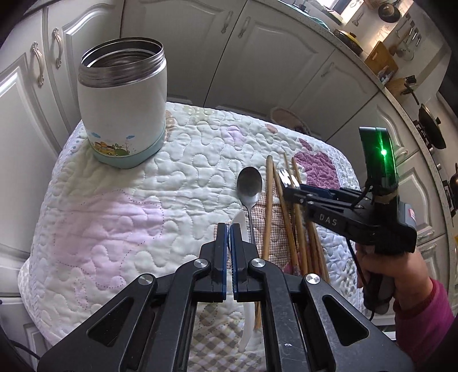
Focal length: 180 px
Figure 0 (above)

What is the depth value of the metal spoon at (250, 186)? Roughly 22.5 cm
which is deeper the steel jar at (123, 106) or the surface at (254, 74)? The surface at (254, 74)
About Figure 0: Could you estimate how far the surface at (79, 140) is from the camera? Roughly 17.6 cm
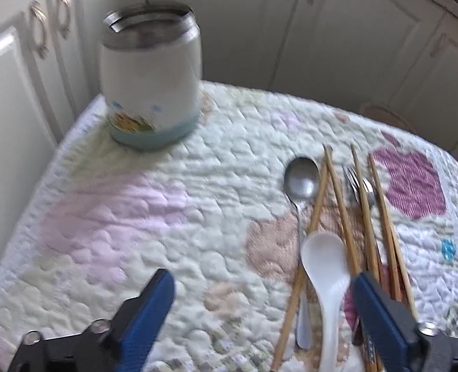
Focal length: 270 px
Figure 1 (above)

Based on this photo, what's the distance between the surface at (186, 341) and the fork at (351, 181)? Roughly 23.1 cm
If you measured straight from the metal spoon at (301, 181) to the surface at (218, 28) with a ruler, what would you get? Roughly 71.2 cm
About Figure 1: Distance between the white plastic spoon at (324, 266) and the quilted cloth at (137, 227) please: Roughly 16.3 cm
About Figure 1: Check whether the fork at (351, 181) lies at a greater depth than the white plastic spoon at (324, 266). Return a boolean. True
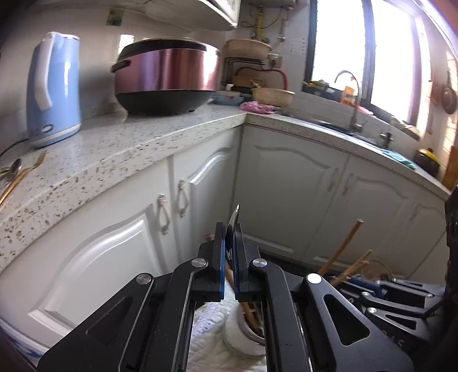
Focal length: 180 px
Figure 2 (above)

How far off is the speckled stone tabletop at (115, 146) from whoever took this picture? Roughly 21.2 cm
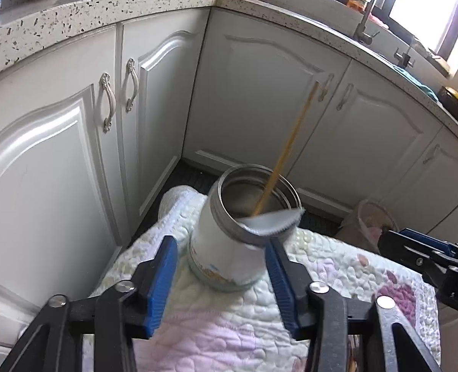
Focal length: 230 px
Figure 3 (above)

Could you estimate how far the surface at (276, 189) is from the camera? Roughly 23.0 cm
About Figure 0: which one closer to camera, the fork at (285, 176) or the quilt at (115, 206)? The quilt
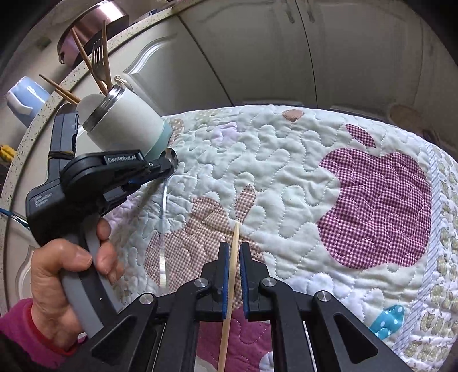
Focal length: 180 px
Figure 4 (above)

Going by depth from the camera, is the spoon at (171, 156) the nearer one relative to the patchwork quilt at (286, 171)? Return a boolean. False
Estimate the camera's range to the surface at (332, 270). Roughly 11.0 cm
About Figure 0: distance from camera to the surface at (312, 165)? Roughly 31.0 cm
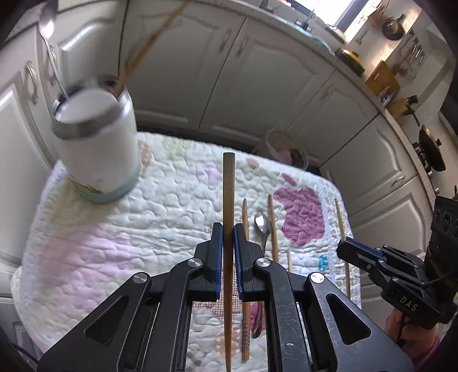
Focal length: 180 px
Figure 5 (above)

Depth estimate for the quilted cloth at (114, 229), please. Roughly 17.9 cm
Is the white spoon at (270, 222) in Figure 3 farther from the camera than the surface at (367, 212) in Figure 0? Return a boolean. True
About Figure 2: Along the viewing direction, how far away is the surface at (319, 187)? Roughly 67.3 cm
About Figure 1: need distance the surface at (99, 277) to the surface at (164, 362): Roughly 8.3 cm
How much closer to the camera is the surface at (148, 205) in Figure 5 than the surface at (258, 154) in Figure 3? 72.3 cm
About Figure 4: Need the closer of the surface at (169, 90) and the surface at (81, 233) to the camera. The surface at (81, 233)
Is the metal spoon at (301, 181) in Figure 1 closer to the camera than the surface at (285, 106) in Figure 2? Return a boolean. True
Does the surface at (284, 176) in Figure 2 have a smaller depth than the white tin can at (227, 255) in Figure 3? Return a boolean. False
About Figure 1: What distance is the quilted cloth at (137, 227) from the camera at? Roughly 21.5 cm
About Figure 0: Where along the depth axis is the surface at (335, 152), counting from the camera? Roughly 37.1 cm
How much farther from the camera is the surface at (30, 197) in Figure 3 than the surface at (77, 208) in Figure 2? 5.9 cm
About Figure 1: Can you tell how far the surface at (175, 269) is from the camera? Roughly 19.9 cm
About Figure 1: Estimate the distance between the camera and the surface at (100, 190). Roughly 23.1 cm
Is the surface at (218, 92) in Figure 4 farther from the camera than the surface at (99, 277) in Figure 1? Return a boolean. True
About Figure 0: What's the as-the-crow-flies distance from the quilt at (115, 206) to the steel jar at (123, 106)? Roughly 10.6 cm
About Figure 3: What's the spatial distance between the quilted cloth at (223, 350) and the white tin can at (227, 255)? Roughly 12.2 cm
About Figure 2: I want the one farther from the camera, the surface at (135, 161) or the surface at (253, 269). The surface at (135, 161)
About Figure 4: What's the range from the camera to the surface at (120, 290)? Roughly 17.9 cm
